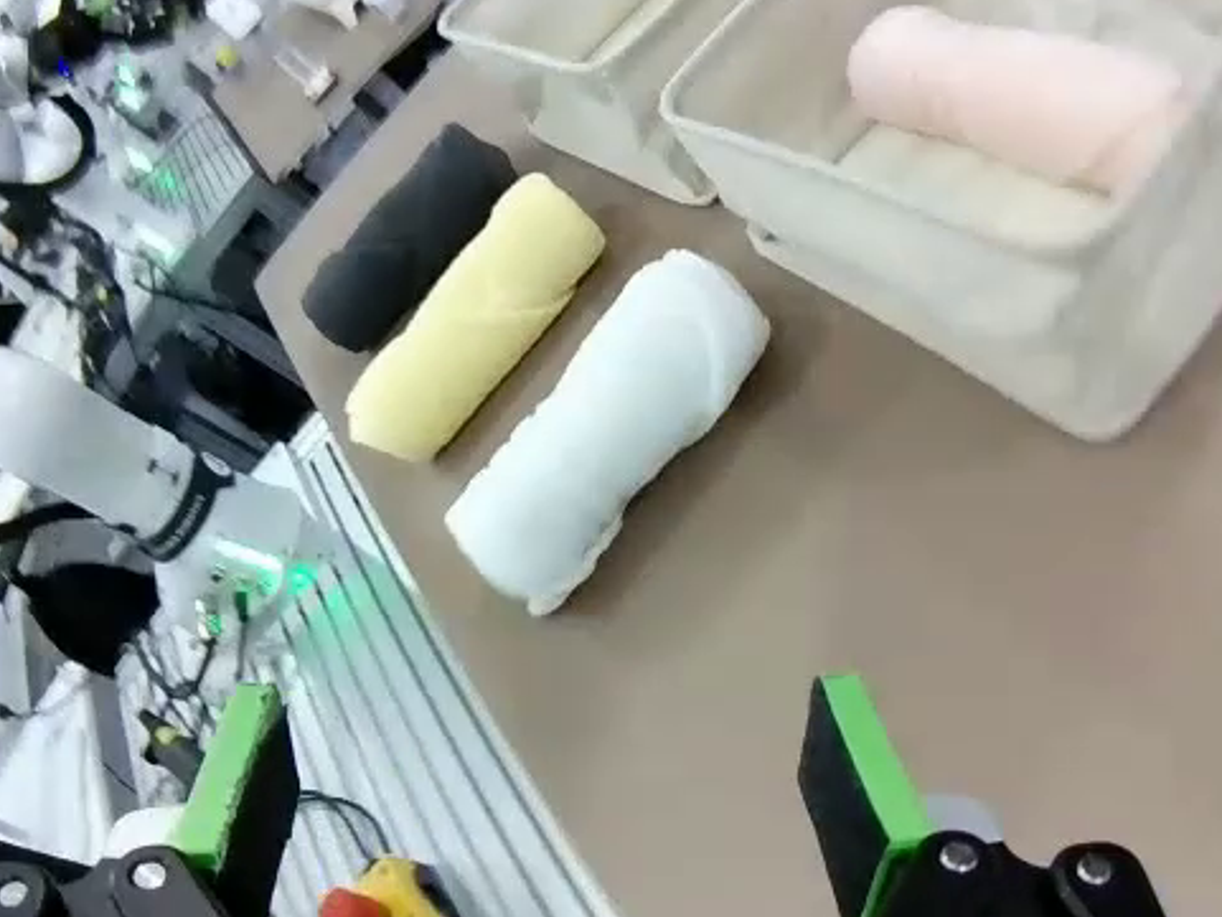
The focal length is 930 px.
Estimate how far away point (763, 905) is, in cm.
37.6
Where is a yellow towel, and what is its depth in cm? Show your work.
Position in the image: (506, 285)
Edge pixels: (378, 449), (572, 201)
Size in the image = √((572 − 378)² + (449 − 201)²) = 315 px
Actual size ≈ 21.3 cm
Distance from the camera = focal length × actual size / size in the image = 930 × 21.3 / 315 = 62.9 cm
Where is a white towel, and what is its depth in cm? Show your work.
Position in the image: (682, 336)
Edge pixels: (489, 583), (730, 278)
Size in the image = √((730 − 489)² + (583 − 278)²) = 389 px
Actual size ≈ 20.6 cm
Distance from the camera = focal length × actual size / size in the image = 930 × 20.6 / 389 = 49.2 cm
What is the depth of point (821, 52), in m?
0.506
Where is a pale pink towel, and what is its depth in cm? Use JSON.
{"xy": [1078, 110], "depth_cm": 37.3}
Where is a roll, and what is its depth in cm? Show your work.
Position in the image: (423, 222)
Edge pixels: (326, 333), (491, 147)
Size in the image = √((491 − 326)² + (333 − 147)²) = 249 px
Actual size ≈ 20.7 cm
Distance from the camera = focal length × actual size / size in the image = 930 × 20.7 / 249 = 77.3 cm
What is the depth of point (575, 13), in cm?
73.7
